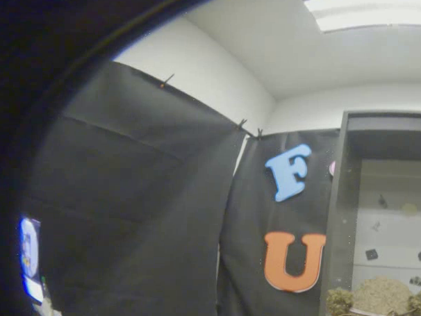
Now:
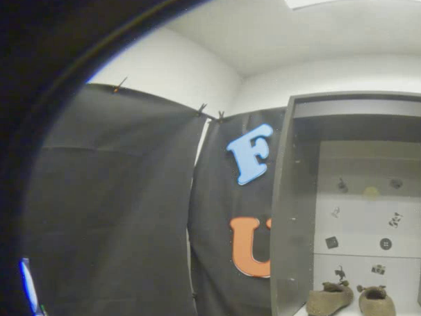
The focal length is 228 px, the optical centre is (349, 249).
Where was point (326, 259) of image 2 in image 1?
[366, 270]
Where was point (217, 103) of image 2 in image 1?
[255, 121]
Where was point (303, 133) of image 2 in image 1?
[353, 146]
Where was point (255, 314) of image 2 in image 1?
out of view
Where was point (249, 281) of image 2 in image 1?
[279, 295]
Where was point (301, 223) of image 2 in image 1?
[347, 231]
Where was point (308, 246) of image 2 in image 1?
[349, 258]
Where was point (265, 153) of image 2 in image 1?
[303, 172]
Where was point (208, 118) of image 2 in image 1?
[246, 134]
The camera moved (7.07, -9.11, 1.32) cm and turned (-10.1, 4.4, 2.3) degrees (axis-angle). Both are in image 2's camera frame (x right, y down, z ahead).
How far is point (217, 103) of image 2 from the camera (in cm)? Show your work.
Match in image 1: (255, 121)
Lens distortion: too large to triangulate
Depth by eye ~ 130.8 cm
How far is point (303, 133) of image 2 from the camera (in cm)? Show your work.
Match in image 1: (353, 146)
Lens distortion: too large to triangulate
Depth by eye ~ 54.9 cm
